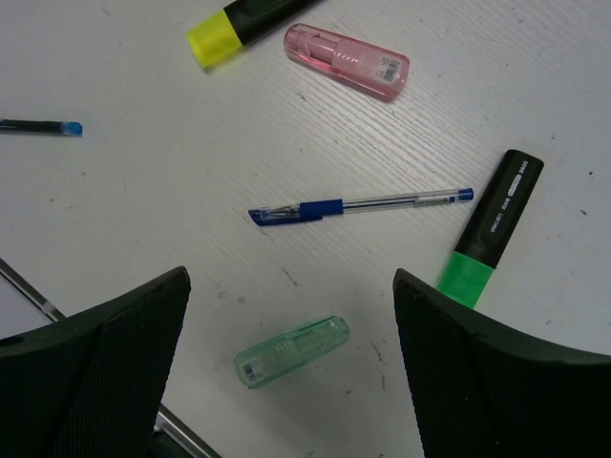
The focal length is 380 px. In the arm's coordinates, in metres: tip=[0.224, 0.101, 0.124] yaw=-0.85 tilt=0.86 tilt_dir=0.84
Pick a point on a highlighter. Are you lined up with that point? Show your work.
Highlighter: at (484, 239)
Going straight down, the gripper lands at: (320, 253)
Error right in the picture: about 0.103 m
Error up in the picture: about 0.012 m
Picture right, in the arm's axes = (cos(yaw), sin(yaw)) = (cos(-0.85), sin(-0.85)) = (0.660, -0.751)
Picture up, in the arm's axes = (-sin(yaw), cos(yaw)) = (0.751, 0.660)
Move = error right * picture right + error up * picture up = 0.103 * (0.660, -0.751) + 0.012 * (0.751, 0.660) = (0.077, -0.069) m
Goal = tip + move = (0.224, 0.101) + (0.077, -0.069) = (0.301, 0.032) m
Length of the move = sqrt(0.077^2 + (-0.069)^2) = 0.103 m
Lined up (within 0.02 m)? 0.103 >= 0.02, so no
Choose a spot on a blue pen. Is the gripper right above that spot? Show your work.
Blue pen: at (304, 212)
Going straight down, the gripper lands at: (320, 253)
Error right in the picture: about -0.011 m
Error up in the picture: about 0.028 m
Picture right, in the arm's axes = (cos(yaw), sin(yaw)) = (cos(-0.85), sin(-0.85)) = (0.660, -0.751)
Picture up, in the arm's axes = (-sin(yaw), cos(yaw)) = (0.751, 0.660)
Move = error right * picture right + error up * picture up = -0.011 * (0.660, -0.751) + 0.028 * (0.751, 0.660) = (0.014, 0.027) m
Goal = tip + move = (0.224, 0.101) + (0.014, 0.027) = (0.238, 0.128) m
Length of the move = sqrt(0.014^2 + 0.027^2) = 0.030 m
Lined up (within 0.02 m)? 0.030 >= 0.02, so no
